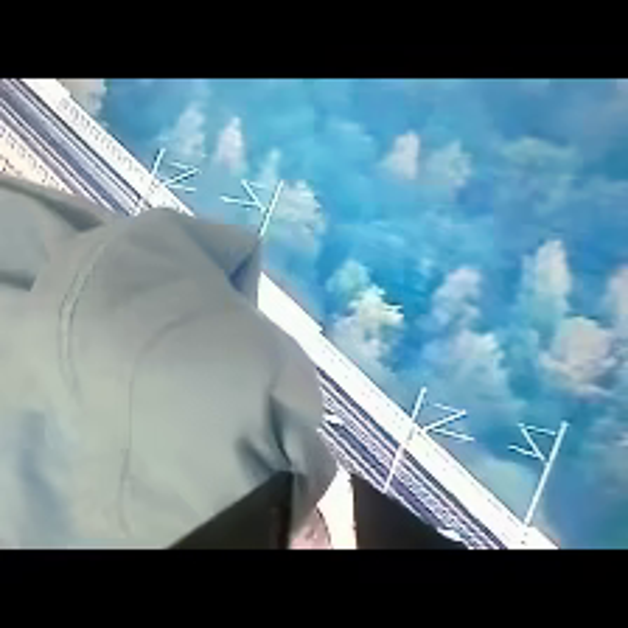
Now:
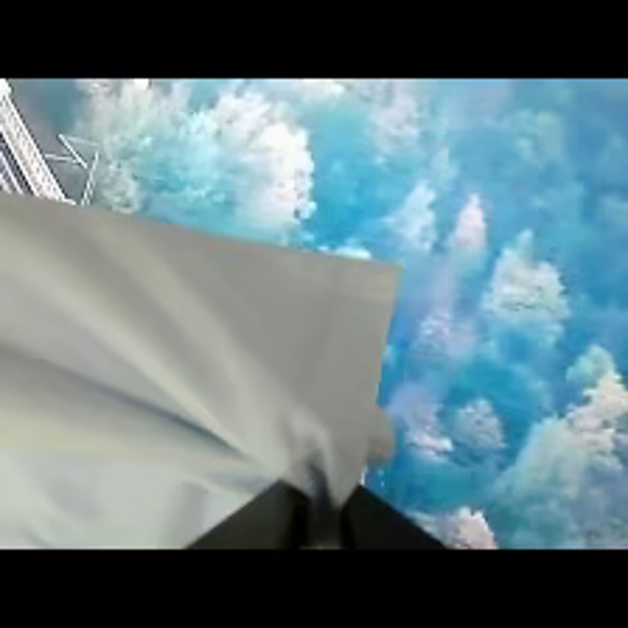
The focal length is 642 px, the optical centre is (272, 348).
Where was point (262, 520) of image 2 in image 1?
on the gripper
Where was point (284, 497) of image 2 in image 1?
on the gripper
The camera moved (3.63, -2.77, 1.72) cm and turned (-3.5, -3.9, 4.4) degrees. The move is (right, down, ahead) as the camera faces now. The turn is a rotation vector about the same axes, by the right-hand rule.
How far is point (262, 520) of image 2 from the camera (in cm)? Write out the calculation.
Same point in image 1: it moves with the camera, so can't triangulate
Estimated depth ~ 12.8 cm
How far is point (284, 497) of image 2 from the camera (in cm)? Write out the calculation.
Same point in image 1: it moves with the camera, so can't triangulate
Estimated depth ~ 14.3 cm
